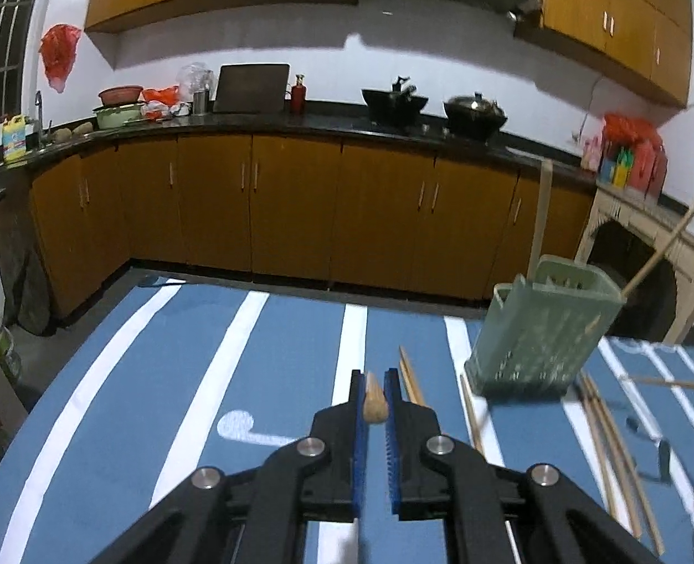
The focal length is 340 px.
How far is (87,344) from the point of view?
0.315 meters

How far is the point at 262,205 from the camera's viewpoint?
4.771 feet

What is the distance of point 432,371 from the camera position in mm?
357

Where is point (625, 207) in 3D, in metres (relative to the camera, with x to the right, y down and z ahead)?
(1.097, -0.317, 0.998)

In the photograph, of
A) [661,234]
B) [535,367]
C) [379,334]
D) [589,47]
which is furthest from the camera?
[589,47]

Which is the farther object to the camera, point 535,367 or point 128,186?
point 128,186

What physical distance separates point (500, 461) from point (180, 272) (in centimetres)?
177.9

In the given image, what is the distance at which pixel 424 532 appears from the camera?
19.8 cm

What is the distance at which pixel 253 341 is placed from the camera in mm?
371

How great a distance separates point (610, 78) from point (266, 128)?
208.4 centimetres

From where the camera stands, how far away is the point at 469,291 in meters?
1.595

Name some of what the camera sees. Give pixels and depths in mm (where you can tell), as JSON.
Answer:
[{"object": "slotted green plastic utensil holder", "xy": [539, 337], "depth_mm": 281}, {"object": "thin wooden chopstick", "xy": [375, 407]}]

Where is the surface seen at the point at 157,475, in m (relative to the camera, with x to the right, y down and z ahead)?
(-0.157, 0.152, 0.211)

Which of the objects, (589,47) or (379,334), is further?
(589,47)

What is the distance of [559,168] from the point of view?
55.63 inches

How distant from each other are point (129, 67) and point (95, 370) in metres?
2.365

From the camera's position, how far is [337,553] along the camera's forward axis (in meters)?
0.181

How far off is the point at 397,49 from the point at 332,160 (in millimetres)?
860
